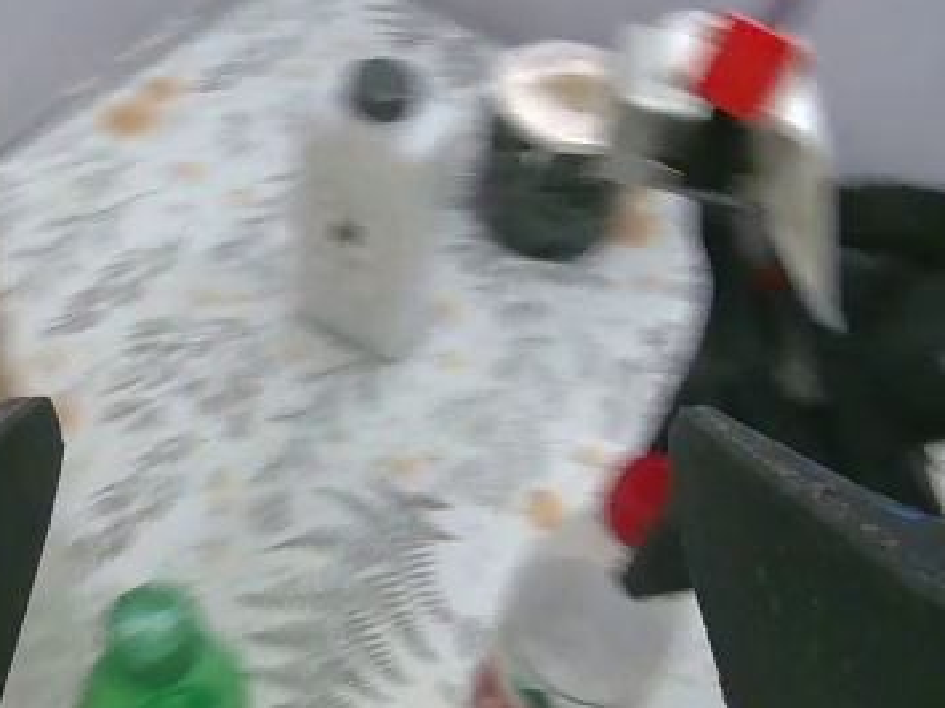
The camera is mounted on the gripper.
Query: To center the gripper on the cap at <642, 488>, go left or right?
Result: right
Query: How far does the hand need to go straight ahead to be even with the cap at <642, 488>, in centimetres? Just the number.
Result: 8.8
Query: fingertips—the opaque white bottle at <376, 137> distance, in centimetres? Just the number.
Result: 36.3
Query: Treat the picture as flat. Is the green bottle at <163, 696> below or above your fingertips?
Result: below
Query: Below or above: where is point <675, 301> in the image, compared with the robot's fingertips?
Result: above
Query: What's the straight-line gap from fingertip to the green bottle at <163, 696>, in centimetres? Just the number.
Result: 23.3
